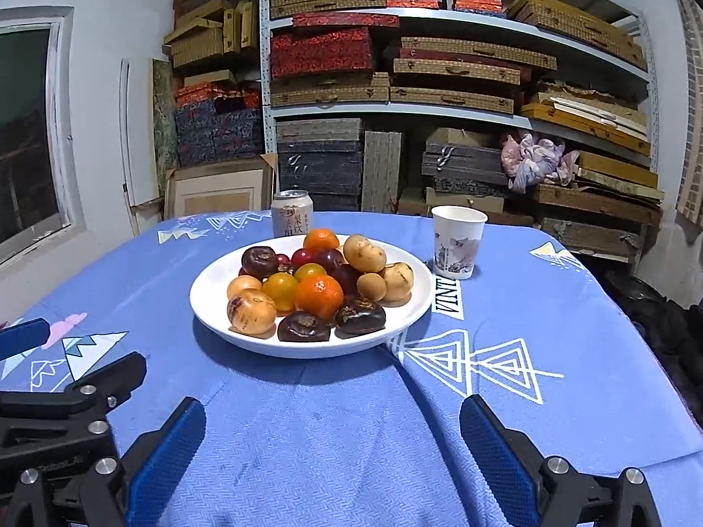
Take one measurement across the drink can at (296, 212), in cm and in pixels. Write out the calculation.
Physical span ≈ 6.2 cm
Edges: (271, 214), (312, 211)
Apparent span = √((312 - 271)² + (214 - 211)²) = 41 px
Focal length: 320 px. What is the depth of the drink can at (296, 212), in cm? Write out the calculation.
Distance from the camera = focal length · physical span / apparent span = 320 · 6.2 / 41 = 48.4 cm
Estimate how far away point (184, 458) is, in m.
0.088
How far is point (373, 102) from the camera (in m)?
1.119
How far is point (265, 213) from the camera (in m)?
0.662
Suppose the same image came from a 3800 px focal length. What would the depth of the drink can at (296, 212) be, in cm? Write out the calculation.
Distance from the camera = focal length · physical span / apparent span = 3800 · 6.2 / 41 = 574.6 cm
